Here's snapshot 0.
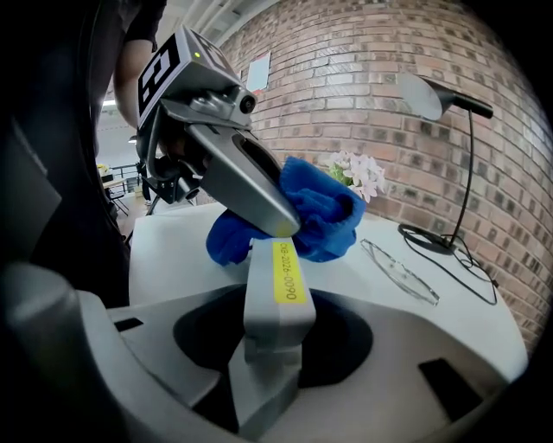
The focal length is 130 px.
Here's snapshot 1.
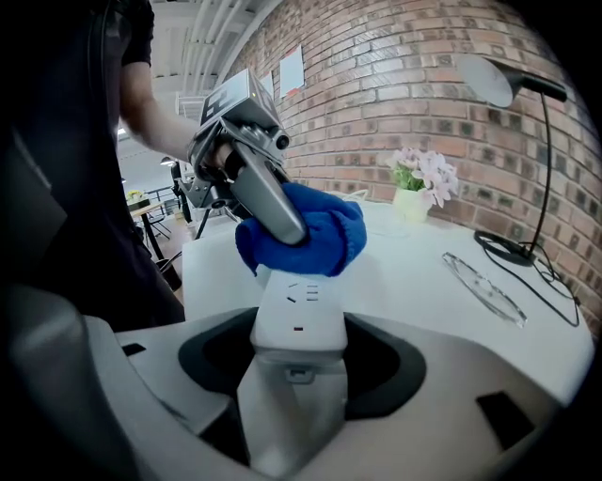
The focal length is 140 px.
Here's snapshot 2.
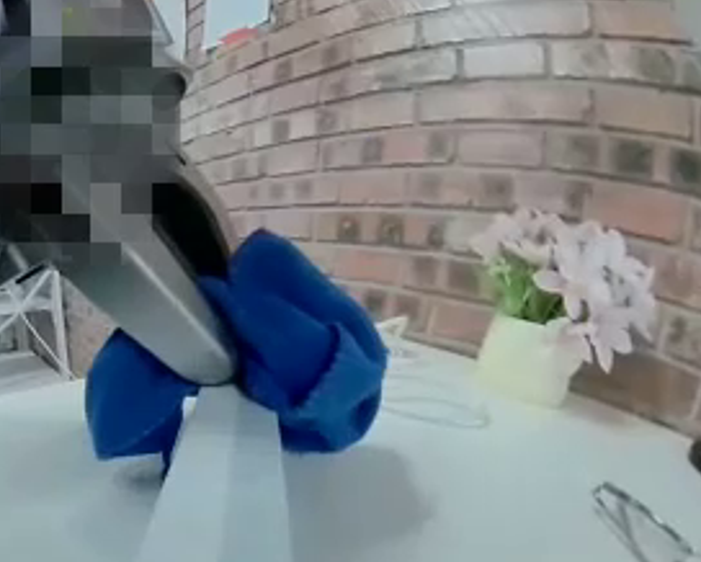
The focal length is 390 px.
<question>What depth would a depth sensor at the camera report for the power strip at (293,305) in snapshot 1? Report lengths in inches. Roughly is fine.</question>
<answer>4 inches.</answer>
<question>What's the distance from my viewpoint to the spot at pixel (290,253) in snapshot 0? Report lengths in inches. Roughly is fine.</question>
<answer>3 inches.</answer>
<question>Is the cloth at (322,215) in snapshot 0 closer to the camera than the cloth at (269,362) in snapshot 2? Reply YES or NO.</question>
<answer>YES.</answer>
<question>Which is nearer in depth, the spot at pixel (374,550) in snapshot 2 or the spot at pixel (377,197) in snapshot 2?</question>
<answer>The spot at pixel (374,550) in snapshot 2.</answer>
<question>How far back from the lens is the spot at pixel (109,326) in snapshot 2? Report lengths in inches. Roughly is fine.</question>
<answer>49 inches.</answer>
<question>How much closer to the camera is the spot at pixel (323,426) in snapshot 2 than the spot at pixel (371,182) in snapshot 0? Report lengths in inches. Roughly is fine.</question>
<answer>6 inches.</answer>
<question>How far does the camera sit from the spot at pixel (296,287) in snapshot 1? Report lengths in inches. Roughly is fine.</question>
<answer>5 inches.</answer>
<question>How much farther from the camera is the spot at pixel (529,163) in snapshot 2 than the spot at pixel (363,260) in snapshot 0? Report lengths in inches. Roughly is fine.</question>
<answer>15 inches.</answer>
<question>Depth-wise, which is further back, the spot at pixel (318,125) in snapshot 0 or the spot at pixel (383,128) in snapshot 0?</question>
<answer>The spot at pixel (318,125) in snapshot 0.</answer>
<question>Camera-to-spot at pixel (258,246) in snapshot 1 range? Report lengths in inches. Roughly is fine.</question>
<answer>5 inches.</answer>
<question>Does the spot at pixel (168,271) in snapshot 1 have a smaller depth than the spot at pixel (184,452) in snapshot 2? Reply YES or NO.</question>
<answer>NO.</answer>
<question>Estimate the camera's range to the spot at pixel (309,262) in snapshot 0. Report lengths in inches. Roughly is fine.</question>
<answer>6 inches.</answer>
